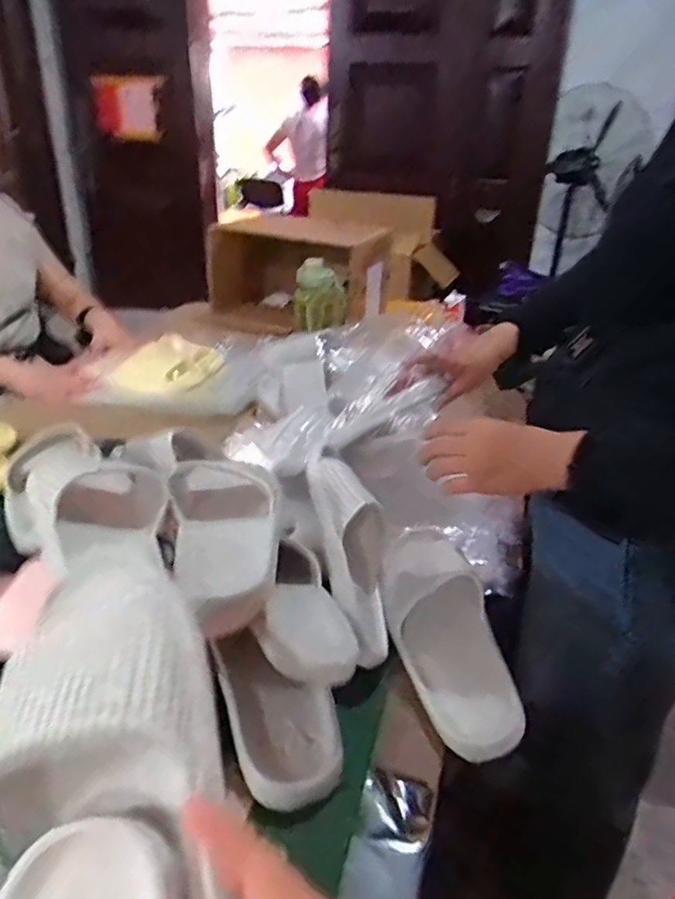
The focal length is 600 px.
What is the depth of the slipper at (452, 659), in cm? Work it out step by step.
Opposite edges: (409, 530), (487, 761)
True size across the line of sight ~ 25.0 cm
Apparent size = sqrt((487 - 409)**2 + (761 - 530)**2) = 244 px
Distance = focal length * true size / apparent size = 600 * 25.0 / 244 = 61.5 cm
